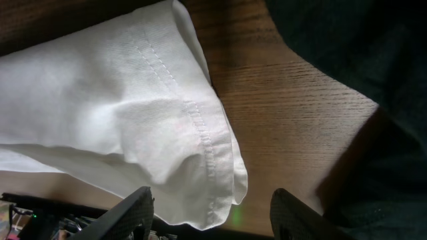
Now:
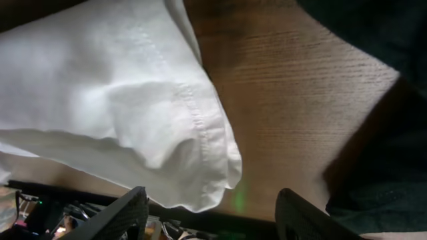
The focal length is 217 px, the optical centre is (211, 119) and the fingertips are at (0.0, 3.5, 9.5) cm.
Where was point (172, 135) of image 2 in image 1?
[178, 150]
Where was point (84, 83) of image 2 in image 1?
[92, 100]
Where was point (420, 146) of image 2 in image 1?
[402, 168]
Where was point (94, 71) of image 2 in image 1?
[103, 89]
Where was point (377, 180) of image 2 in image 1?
[366, 198]
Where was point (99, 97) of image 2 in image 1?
[106, 114]
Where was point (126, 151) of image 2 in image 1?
[131, 166]
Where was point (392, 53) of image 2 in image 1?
[369, 88]
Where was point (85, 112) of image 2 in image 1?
[91, 128]
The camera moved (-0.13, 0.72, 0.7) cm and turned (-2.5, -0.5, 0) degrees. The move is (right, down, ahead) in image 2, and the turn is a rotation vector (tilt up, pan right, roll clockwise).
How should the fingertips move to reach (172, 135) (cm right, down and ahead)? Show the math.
Same point in image 1: (178, 150)
Lens distortion: small
With the camera's turn undone = (178, 150) rotated by (2.5, 0.5, 0) degrees = (180, 140)
Shift in x = 180 − 172 = 8 px, too small to triangulate
Depth by eye ≈ 14.5 cm
Right of the camera = (x − centre x) × depth / focal length = (172 − 211) × 14.5 / 217 = -2.6 cm
Down from the camera = (y − centre y) × depth / focal length = (135 − 119) × 14.5 / 217 = 1.1 cm
From the fingertips = (right, down, depth) − fingertips = (-2.6, 1.1, 14.5) − (0.0, 3.5, 9.5) = (-2.6, -2.4, 5.0) cm
Between the fingers? no
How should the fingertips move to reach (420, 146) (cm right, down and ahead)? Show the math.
Same point in image 1: (402, 168)
Lens distortion: small
With the camera's turn undone = (402, 168) rotated by (2.5, 0.5, 0) degrees = (404, 158)
Shift in x = 404 − 420 = -16 px
Pixels from centre = 404 − 211 = 193 px
Depth = (focal length × move right − pixels from centre × move ahead) / shift = (217 × (-0.13) − 193 × 0.7) / (-16) = (-28.21 − 135.1) / (-16) = -163.31 / (-16) = 10.2 cm
Right of the camera = (x − centre x) × depth / focal length = (420 − 211) × 10.2 / 217 = 9.8 cm
Down from the camera = (y − centre y) × depth / focal length = (146 − 119) × 10.2 / 217 = 1.3 cm
From the fingertips = (right, down, depth) − fingertips = (9.8, 1.3, 10.2) − (0.0, 3.5, 9.5) = (9.8, -2.2, 0.7) cm
Between the fingers? no
